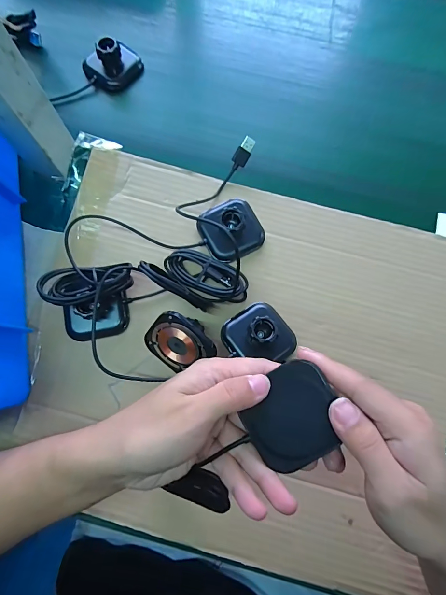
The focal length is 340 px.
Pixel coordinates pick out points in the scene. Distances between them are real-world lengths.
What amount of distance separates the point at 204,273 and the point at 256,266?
55 millimetres

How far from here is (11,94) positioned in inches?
10.06

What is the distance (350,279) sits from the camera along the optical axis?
34.5cm

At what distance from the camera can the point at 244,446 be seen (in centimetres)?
22.0

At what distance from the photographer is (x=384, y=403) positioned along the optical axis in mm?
199

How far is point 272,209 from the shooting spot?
1.152 ft

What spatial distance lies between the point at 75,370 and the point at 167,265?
0.13 meters

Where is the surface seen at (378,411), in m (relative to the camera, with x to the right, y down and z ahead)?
(0.092, 0.068, 0.200)

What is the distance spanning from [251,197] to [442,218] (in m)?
0.21

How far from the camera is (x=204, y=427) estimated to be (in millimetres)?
196

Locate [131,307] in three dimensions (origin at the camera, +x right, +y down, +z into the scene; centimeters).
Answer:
(-9.1, 1.0, 33.2)

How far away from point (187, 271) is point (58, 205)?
159mm

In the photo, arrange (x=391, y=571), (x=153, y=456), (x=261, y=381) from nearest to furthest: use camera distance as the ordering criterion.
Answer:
(x=153, y=456) → (x=261, y=381) → (x=391, y=571)

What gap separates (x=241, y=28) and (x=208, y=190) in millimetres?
236

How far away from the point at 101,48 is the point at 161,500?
475 mm

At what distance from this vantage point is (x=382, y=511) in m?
0.19

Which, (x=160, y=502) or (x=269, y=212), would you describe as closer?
(x=160, y=502)

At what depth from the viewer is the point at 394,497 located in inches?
7.20

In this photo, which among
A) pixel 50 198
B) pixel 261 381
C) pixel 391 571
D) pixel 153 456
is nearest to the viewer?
pixel 153 456

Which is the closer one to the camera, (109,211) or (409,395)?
(409,395)

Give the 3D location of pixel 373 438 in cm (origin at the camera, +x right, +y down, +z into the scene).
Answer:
(8.7, 8.1, 19.4)

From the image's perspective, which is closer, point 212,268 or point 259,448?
point 259,448

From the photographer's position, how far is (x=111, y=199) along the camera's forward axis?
0.35 m
